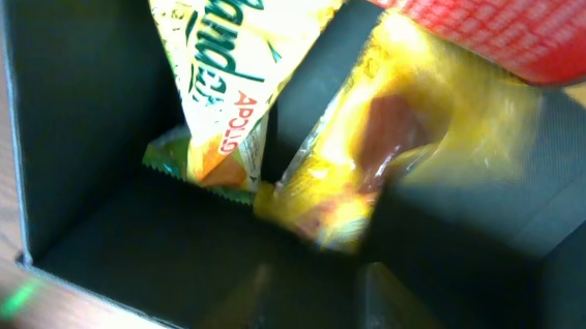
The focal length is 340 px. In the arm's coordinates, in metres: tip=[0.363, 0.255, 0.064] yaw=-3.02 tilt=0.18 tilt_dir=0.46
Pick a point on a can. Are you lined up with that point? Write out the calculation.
Can: pixel (558, 29)
Where the gripper would land: (334, 190)
Error right in the picture ≈ 0.045 m
Error up in the picture ≈ 0.069 m
Picture right, in the arm's axes = (cos(yaw), sin(yaw)) = (cos(-3.02), sin(-3.02)) = (-0.993, -0.121)
Picture up, in the arm's axes = (-sin(yaw), cos(yaw)) = (0.121, -0.993)
Move = error right · picture right + error up · picture up = 0.045 · (-0.993, -0.121) + 0.069 · (0.121, -0.993) = (-0.036, -0.074) m
Goal = tip + move = (0.363, 0.255) + (-0.036, -0.074) = (0.327, 0.181) m
Length of the move = √((-0.036)² + (-0.074)²) = 0.082 m
Lined up (within 0.02 m)? 0.082 ≥ 0.02, so no
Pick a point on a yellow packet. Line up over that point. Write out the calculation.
Yellow packet: pixel (240, 27)
Where the gripper would land: (334, 190)
Error right in the picture ≈ -0.023 m
Error up in the picture ≈ 0.066 m
Picture right, in the arm's axes = (cos(yaw), sin(yaw)) = (cos(-3.02), sin(-3.02)) = (-0.993, -0.121)
Picture up, in the arm's axes = (-sin(yaw), cos(yaw)) = (0.121, -0.993)
Move = error right · picture right + error up · picture up = -0.023 · (-0.993, -0.121) + 0.066 · (0.121, -0.993) = (0.031, -0.063) m
Goal = tip + move = (0.363, 0.255) + (0.031, -0.063) = (0.394, 0.192) m
Length of the move = √(0.031² + (-0.063)²) = 0.070 m
Lined up before the move (within 0.02 m)? 0.070 ≥ 0.02, so no
